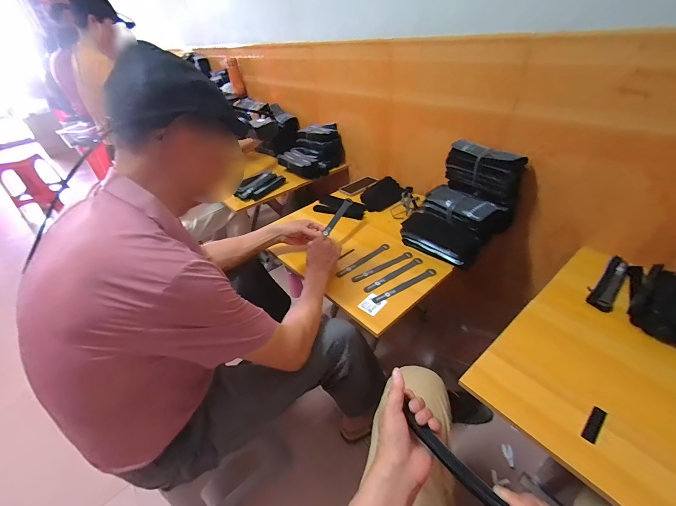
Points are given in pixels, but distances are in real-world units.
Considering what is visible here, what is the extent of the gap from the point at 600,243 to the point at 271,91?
1834mm

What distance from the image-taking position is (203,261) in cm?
47.3

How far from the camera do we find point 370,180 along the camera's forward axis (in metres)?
1.35

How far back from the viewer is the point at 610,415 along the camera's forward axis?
1.679 ft

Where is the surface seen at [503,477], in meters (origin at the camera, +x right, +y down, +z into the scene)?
(0.492, 0.669, 0.904)

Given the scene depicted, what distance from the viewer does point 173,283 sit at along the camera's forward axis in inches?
17.01

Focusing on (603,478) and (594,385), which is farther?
(594,385)

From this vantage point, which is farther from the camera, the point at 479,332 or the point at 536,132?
the point at 479,332

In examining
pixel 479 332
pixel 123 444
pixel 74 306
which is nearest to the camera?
pixel 74 306

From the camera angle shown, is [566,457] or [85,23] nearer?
[566,457]

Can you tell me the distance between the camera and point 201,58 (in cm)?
215.1

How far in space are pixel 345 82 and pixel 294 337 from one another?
124.3 cm

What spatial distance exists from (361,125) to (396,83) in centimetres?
31.2

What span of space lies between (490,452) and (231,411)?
2.633ft

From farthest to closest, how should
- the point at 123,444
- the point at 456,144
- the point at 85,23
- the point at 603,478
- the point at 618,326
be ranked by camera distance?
the point at 85,23, the point at 456,144, the point at 618,326, the point at 123,444, the point at 603,478

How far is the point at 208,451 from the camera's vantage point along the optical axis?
606 mm

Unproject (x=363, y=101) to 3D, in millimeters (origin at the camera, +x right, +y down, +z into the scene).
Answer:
(115, -681, 1361)

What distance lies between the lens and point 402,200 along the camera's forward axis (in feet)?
3.58

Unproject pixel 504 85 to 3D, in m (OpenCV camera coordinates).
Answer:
(0.509, -0.513, 0.929)

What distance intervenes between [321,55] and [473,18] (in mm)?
747

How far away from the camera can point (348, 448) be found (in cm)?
100.7

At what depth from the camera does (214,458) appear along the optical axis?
0.61 m

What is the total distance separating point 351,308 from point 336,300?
50 millimetres
